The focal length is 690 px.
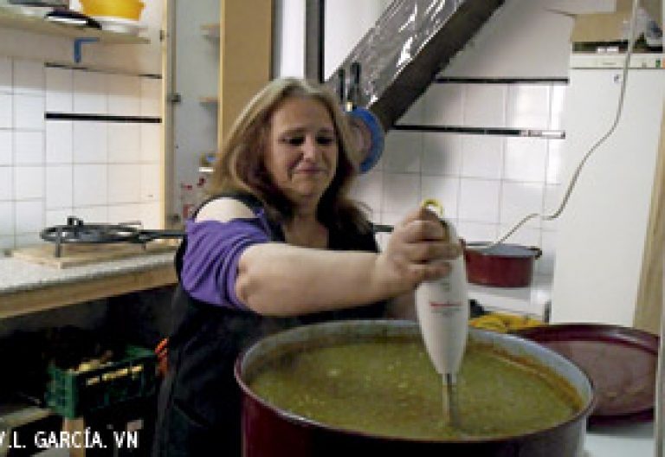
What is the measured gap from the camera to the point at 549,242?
9.44 ft

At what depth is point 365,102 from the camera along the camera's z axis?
9.45ft

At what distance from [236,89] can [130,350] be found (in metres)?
1.23

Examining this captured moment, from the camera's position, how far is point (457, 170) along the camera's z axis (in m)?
3.08

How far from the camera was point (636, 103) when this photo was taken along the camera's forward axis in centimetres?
214

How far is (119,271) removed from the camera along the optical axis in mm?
2512

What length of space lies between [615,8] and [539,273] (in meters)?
1.09

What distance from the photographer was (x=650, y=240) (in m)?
1.74

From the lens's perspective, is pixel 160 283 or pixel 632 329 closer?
pixel 632 329

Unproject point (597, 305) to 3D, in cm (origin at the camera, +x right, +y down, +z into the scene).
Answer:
(87, 25, 226)

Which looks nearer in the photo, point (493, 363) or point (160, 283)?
point (493, 363)

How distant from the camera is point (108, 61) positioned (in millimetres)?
3123

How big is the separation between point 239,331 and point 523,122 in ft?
6.67

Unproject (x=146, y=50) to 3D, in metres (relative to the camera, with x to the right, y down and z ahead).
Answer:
(-0.89, -0.85, 3.28)

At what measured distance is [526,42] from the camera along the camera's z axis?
2.87m

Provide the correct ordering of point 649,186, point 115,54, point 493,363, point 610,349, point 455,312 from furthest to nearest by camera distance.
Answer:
point 115,54
point 649,186
point 610,349
point 493,363
point 455,312

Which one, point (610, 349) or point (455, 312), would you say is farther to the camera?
point (610, 349)

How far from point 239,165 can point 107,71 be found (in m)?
2.00

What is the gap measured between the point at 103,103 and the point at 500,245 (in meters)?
1.86

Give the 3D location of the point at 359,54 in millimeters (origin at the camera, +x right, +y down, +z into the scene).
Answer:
(117, -748, 2943)

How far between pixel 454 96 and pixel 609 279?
118 centimetres

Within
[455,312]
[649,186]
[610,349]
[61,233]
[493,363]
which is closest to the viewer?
[455,312]

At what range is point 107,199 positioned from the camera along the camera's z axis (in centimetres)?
319
